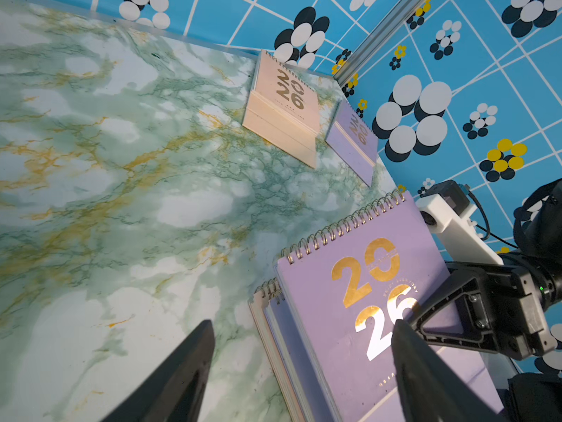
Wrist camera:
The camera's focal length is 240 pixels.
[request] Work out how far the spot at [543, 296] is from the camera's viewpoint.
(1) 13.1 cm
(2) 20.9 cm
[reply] 2
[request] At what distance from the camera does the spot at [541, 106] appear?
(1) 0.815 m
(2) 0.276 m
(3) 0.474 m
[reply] 3
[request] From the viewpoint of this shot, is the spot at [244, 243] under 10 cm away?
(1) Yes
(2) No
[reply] 2
